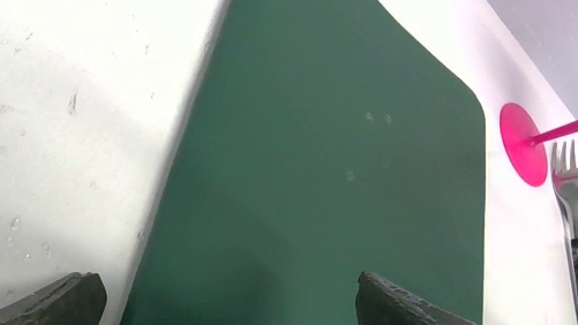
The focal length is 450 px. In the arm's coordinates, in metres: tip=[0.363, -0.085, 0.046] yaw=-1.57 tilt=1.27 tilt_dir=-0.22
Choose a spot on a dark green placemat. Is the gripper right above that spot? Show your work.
Dark green placemat: at (329, 164)
Spot straight below the gripper: (185, 294)
Offset right in the picture ≈ 0.078 m
Offset up in the picture ≈ 0.074 m
Picture right, in the arm's axes = (cos(yaw), sin(yaw)) = (cos(-1.57), sin(-1.57)) = (0.001, -1.000)
Picture up, in the arm's axes = (-sin(yaw), cos(yaw)) = (1.000, 0.001)
Move = offset right × picture right + offset up × picture up = 0.078 × (0.001, -1.000) + 0.074 × (1.000, 0.001) = (0.074, -0.078) m
Goal = tip + move = (0.363, -0.085) + (0.074, -0.078) = (0.437, -0.163) m
Distance to move = √(0.074² + (-0.078)²) = 0.108 m
Lined up (within 0.02 m)? 0.108 ≥ 0.02, so no
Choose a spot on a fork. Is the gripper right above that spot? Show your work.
Fork: at (570, 173)
Spot straight below the gripper: (185, 294)
Offset right in the picture ≈ 0.367 m
Offset up in the picture ≈ 0.144 m
Picture right, in the arm's axes = (cos(yaw), sin(yaw)) = (cos(-1.57), sin(-1.57)) = (0.001, -1.000)
Picture up, in the arm's axes = (-sin(yaw), cos(yaw)) = (1.000, 0.001)
Move = offset right × picture right + offset up × picture up = 0.367 × (0.001, -1.000) + 0.144 × (1.000, 0.001) = (0.144, -0.367) m
Goal = tip + move = (0.363, -0.085) + (0.144, -0.367) = (0.507, -0.452) m
Distance to move = √(0.144² + (-0.367)²) = 0.394 m
Lined up (within 0.02 m)? 0.394 ≥ 0.02, so no
